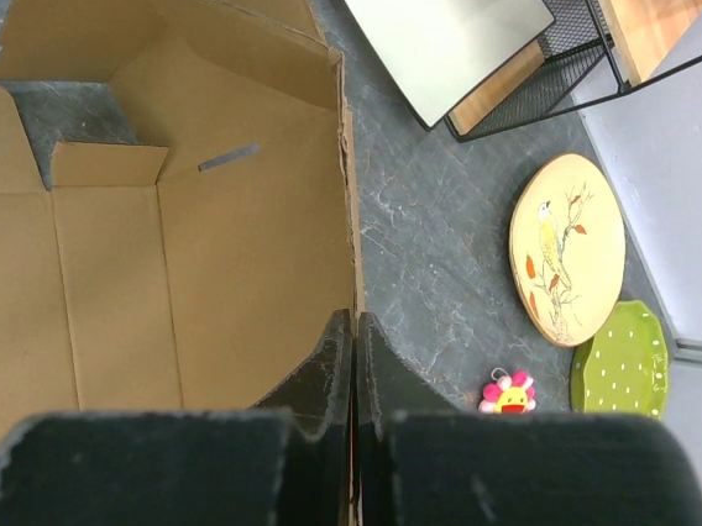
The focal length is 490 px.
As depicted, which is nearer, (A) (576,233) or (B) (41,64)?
(B) (41,64)

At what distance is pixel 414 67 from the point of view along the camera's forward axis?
377 mm

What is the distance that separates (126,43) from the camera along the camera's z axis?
24.0 cm

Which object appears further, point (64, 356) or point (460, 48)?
point (460, 48)

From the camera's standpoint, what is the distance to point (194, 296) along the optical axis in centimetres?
28.1

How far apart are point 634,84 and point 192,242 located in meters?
0.297

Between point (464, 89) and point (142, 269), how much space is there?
0.956 ft

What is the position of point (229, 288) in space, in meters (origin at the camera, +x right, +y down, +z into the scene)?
(-0.063, 0.013, 0.251)

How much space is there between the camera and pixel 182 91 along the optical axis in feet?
0.801

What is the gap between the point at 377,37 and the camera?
0.358 m

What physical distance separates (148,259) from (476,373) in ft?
1.021

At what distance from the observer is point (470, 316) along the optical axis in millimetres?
456

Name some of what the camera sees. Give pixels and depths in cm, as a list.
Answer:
- side panel (266, 254): 22.2 cm

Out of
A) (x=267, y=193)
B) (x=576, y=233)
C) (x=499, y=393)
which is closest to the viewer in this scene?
(x=267, y=193)

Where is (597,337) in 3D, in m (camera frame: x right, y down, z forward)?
(0.286, 0.087, 0.552)

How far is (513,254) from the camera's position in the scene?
0.457 m

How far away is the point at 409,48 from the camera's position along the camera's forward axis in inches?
14.82

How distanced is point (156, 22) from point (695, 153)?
56.8 centimetres
